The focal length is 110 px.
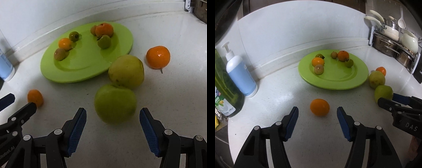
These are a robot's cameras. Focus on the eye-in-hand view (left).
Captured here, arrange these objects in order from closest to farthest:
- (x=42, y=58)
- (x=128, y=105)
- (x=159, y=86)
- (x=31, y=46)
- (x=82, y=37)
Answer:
(x=128, y=105) < (x=159, y=86) < (x=42, y=58) < (x=82, y=37) < (x=31, y=46)

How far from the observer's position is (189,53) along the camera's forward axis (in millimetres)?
182

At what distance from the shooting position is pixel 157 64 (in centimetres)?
15.8

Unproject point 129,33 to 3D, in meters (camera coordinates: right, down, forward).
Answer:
(0.055, -0.109, 0.225)

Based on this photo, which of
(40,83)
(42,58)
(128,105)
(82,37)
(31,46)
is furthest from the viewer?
(31,46)

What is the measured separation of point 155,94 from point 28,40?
0.392 m

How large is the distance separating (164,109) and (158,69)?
0.073 meters

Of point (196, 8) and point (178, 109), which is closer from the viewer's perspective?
point (178, 109)

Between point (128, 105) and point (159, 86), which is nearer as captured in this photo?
point (128, 105)

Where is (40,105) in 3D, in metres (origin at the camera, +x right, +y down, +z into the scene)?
(-0.119, 0.042, 0.186)

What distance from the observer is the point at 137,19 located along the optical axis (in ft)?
1.011

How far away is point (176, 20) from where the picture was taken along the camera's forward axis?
0.905 feet

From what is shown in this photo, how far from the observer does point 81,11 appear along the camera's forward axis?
290 mm

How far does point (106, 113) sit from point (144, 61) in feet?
0.417

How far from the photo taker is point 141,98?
0.153 m

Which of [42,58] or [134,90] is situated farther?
[42,58]

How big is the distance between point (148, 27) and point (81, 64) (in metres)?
0.208

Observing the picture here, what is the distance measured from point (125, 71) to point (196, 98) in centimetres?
11.8

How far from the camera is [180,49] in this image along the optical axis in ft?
0.635

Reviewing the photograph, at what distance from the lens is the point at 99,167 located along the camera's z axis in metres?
0.110

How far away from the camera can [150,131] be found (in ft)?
0.268

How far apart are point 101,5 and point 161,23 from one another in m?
0.194

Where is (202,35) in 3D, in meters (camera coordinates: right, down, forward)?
(0.282, -0.137, 0.208)
